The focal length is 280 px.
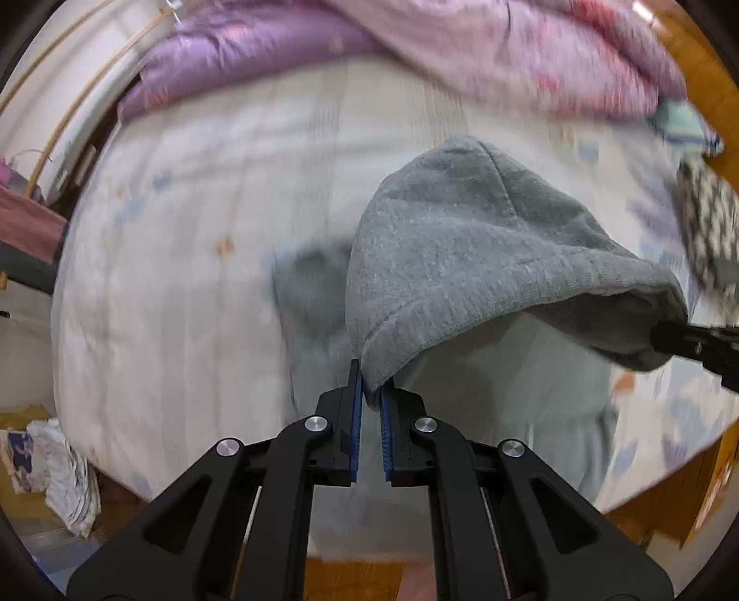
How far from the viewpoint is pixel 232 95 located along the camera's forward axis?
0.454m

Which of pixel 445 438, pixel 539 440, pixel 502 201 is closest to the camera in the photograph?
pixel 445 438

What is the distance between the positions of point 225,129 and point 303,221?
0.989 feet

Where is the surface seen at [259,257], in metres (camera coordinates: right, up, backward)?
(-0.146, 0.059, -0.360)

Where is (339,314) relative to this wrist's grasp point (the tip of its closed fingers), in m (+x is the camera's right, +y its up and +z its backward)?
(-0.033, 0.020, -0.201)

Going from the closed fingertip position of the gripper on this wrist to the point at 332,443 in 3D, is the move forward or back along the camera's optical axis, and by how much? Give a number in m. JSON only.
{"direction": "back", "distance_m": 0.058}

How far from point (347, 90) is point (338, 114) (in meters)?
0.073

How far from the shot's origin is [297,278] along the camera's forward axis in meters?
0.344

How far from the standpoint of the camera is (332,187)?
373 mm

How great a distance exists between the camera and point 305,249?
1.165ft

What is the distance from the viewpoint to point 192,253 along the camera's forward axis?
1.225 ft

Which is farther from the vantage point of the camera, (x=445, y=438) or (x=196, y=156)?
(x=196, y=156)

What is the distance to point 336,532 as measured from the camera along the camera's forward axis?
270mm

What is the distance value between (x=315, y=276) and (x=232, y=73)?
514 millimetres

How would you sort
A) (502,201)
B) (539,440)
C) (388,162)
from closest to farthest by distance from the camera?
(502,201)
(539,440)
(388,162)

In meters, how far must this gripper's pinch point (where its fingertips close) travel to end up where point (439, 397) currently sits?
0.201

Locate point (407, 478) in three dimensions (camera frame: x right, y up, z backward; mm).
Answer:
(10, -48, -66)

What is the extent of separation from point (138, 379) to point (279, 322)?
0.281 m

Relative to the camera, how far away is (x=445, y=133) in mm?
377

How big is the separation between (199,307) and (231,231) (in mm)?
119

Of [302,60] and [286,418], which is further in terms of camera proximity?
[302,60]

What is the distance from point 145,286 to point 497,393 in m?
0.545

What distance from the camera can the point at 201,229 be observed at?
14.99 inches

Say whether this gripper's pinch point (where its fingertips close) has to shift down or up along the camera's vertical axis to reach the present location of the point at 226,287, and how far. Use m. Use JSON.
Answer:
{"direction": "up", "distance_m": 0.054}

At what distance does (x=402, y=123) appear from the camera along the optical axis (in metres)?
0.389

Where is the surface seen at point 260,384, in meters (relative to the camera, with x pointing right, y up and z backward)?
(-0.132, -0.102, -0.323)

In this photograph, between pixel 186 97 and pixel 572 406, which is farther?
pixel 186 97
